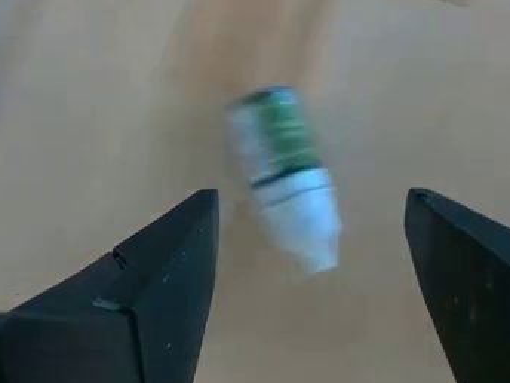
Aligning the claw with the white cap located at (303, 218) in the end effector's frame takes 0.004 m left and 0.008 m down.
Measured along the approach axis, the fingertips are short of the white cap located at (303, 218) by 0.012 m.
